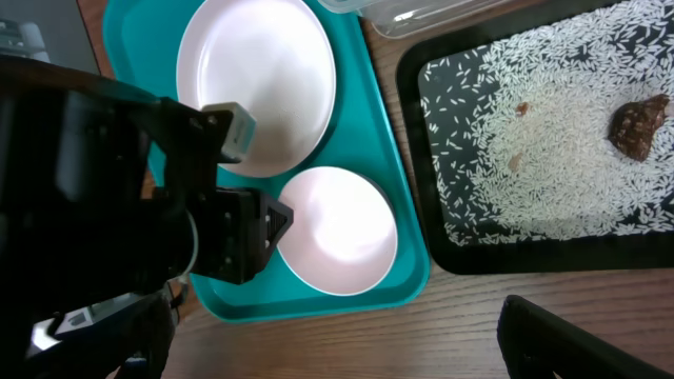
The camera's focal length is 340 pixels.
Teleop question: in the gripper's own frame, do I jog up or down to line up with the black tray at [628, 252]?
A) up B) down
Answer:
B) down
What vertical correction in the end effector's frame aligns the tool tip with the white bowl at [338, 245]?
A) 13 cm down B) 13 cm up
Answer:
A) 13 cm down
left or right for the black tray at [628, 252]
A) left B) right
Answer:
B) right
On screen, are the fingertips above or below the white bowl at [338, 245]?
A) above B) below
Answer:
B) below
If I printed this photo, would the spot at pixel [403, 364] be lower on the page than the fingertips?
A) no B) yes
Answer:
B) yes
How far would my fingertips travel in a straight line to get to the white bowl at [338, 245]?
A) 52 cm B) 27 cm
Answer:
B) 27 cm
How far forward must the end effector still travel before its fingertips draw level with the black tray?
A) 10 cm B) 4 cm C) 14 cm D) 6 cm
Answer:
C) 14 cm
